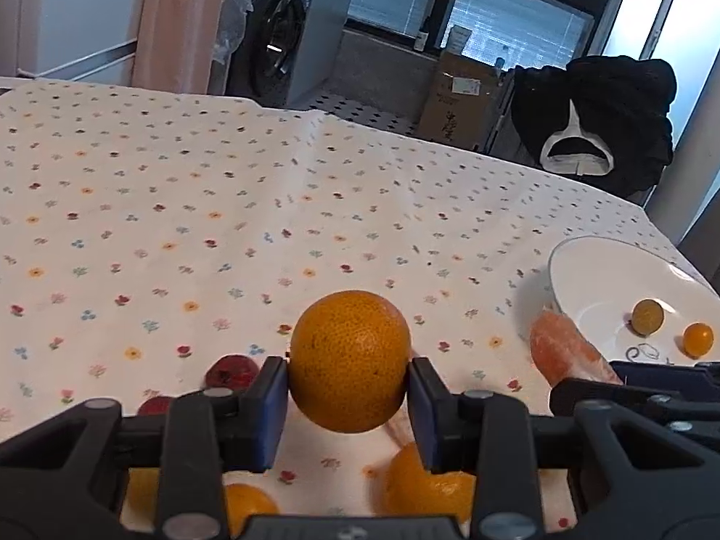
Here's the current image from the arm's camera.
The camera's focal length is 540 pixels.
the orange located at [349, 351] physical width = 3 cm.
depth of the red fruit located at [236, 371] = 22 cm.
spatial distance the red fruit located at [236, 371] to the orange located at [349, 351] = 9 cm.
